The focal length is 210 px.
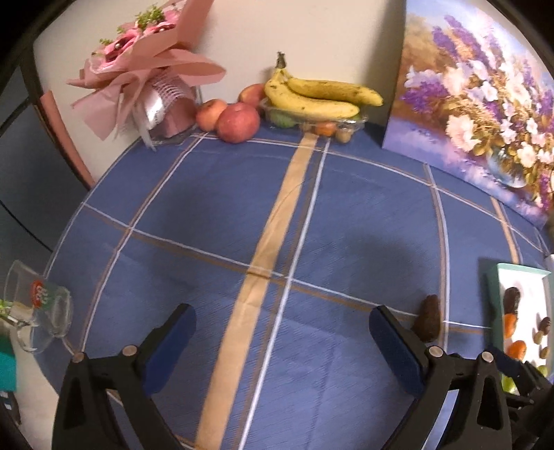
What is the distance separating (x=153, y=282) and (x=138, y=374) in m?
0.191

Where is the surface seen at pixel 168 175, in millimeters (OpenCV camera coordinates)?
(-189, -114, 309)

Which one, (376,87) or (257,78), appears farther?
(257,78)

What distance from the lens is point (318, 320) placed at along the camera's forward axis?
0.197m

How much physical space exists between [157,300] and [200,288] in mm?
56

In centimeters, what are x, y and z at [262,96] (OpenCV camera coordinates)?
(-3.4, -27.3, 32.8)

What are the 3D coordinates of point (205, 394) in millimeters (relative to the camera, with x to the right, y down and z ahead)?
(-72, 147, 159)

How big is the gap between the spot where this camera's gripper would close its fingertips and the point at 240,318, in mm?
89

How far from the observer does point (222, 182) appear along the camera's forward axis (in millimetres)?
293

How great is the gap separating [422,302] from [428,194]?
0.604ft

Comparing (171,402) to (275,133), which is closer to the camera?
(171,402)

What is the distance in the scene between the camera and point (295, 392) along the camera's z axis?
16.2 cm

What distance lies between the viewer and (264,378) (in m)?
0.170

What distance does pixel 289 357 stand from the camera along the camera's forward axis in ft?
0.590

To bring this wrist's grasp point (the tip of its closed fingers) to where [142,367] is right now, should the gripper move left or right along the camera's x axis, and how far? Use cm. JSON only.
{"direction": "left", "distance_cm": 4.9}

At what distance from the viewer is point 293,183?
0.287 meters

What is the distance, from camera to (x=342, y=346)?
0.183m

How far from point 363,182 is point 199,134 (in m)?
0.323

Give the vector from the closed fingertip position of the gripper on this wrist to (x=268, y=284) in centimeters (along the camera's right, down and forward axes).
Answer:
(-1.2, 0.8, 8.6)

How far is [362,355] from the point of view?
0.177 meters

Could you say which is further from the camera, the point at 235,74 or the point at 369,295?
the point at 235,74

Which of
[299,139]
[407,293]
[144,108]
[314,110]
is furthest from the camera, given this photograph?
[299,139]

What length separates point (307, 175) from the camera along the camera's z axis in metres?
0.294

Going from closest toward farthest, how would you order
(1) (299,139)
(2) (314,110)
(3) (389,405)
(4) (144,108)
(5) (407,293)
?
(3) (389,405)
(5) (407,293)
(4) (144,108)
(2) (314,110)
(1) (299,139)

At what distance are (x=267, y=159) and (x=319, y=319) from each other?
0.801 feet

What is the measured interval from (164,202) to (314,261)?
0.229 m

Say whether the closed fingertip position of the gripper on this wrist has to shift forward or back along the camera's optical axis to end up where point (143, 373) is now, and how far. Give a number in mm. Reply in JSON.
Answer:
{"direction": "back", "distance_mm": 77}
